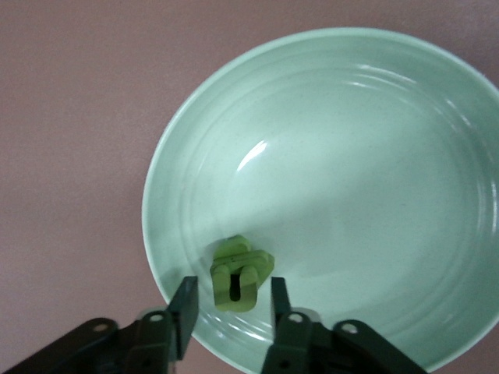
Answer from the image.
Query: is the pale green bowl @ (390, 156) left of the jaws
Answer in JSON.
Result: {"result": false}
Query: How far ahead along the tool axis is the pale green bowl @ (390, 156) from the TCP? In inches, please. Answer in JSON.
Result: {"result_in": 0.3}
